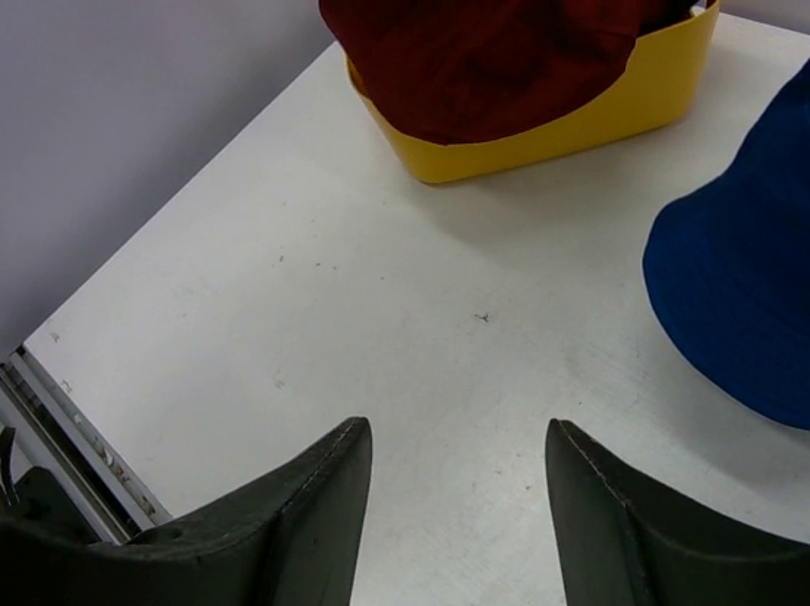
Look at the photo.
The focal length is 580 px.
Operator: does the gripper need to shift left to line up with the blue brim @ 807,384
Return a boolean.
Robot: False
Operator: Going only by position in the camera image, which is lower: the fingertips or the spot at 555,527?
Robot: The spot at 555,527
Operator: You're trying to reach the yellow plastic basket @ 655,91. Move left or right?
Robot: right
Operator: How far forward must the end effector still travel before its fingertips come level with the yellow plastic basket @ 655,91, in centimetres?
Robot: 38.7
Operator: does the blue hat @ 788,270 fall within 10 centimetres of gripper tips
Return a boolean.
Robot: False
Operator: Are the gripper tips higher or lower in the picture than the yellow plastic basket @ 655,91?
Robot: Lower
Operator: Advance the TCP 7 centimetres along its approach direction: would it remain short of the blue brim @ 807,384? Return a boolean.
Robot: True
